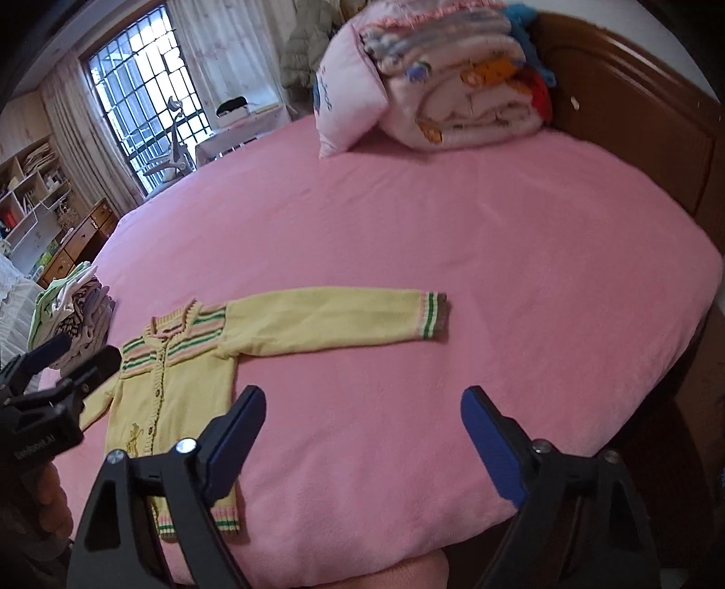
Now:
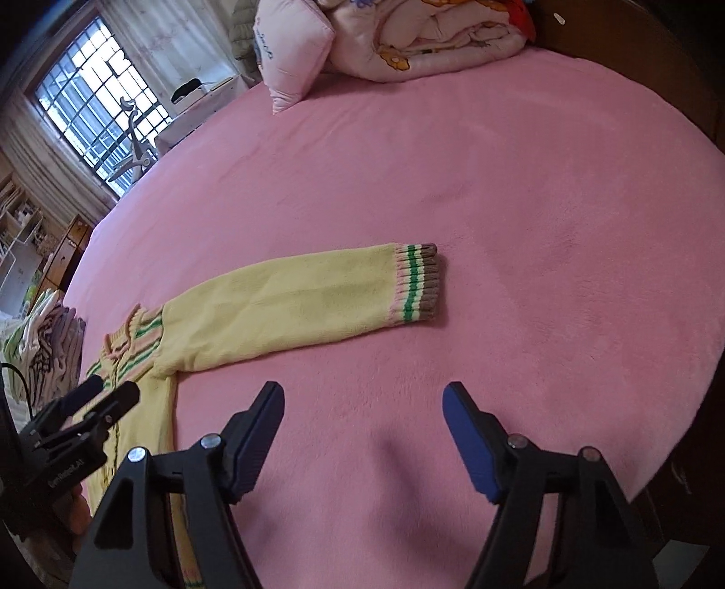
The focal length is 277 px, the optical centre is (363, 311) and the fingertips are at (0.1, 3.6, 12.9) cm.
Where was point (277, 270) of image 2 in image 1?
[337, 295]
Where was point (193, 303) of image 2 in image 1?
[258, 306]
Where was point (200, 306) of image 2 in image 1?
[265, 309]
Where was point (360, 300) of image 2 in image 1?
[396, 321]
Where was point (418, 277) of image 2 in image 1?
[434, 312]
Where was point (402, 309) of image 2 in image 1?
[423, 330]
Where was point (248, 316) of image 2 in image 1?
[312, 322]
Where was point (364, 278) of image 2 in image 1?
[399, 309]
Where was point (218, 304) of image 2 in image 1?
[284, 310]
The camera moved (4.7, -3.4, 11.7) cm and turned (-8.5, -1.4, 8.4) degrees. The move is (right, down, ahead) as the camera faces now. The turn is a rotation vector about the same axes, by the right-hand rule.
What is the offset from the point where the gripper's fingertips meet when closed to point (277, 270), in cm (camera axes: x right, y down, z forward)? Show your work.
Match in image 1: (337, 295)
Lens distortion: small
Without the rotation = (337, 295) rotated by (8.5, 1.4, -8.4) degrees = (338, 257)
Parallax in x = 338 - 277 = 61 px
Pixels from centre = 338 - 363 = -25 px
Depth = (focal length × move right - pixels from centre × move ahead) / parallax = (277 × 4.7 - (-25) × 11.7) / 61 = (1301.9 - (-292.5)) / 61 = 1594.4 / 61 = 26.1 cm
Right of the camera ≈ -8.4 cm
Down from the camera ≈ -4.0 cm
From the fingertips = (right, down, depth) - fingertips = (-8.4, -4.0, 26.1) - (0.1, 3.6, 12.9) = (-8.5, -7.6, 13.2) cm
Would the fingertips close on that exact spot? no
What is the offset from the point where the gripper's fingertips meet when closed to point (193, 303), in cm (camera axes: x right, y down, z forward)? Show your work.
Match in image 1: (258, 306)
Lens distortion: too large to triangulate
Estimated depth ≈ 28.2 cm
Right of the camera ≈ -20.1 cm
Down from the camera ≈ -0.9 cm
From the fingertips = (right, down, depth) - fingertips = (-20.1, -0.9, 28.2) - (0.1, 3.6, 12.9) = (-20.2, -4.5, 15.3) cm
Would the fingertips close on that exact spot? no
